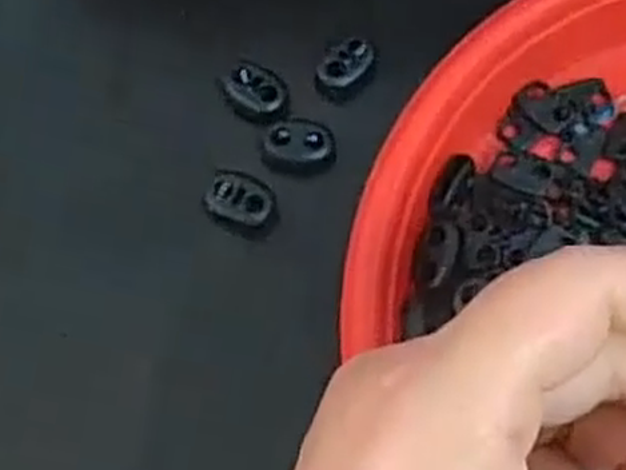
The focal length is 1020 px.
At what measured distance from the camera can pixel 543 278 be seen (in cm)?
19.2

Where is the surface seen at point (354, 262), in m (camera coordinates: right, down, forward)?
(0.011, 0.007, 0.274)

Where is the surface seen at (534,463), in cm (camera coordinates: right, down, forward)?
(5.1, 5.3, 23.4)

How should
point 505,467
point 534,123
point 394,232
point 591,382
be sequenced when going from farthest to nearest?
point 534,123 > point 394,232 > point 591,382 > point 505,467

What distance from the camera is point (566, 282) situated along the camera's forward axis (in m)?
0.191

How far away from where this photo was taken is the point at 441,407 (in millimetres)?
185

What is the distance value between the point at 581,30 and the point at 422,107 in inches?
2.77

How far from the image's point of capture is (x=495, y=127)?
1.019ft

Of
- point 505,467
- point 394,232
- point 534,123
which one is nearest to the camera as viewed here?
point 505,467

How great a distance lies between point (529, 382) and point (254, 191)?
13.4 cm

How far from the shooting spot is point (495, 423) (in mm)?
184

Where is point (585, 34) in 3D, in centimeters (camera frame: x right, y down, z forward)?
(8.7, -6.4, 32.1)

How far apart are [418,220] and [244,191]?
0.174 feet

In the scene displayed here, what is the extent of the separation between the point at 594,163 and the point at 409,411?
0.146 metres

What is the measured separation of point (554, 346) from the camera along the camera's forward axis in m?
0.190

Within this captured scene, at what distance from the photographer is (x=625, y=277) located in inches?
7.66

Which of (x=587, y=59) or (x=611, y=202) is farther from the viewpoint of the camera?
(x=587, y=59)

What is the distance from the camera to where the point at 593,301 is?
0.629ft

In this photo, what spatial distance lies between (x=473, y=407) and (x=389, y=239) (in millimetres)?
100

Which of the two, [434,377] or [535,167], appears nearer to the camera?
[434,377]

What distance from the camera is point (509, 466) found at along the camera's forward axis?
0.185m

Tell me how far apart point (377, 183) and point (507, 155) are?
5.0cm

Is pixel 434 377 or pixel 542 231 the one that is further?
pixel 542 231
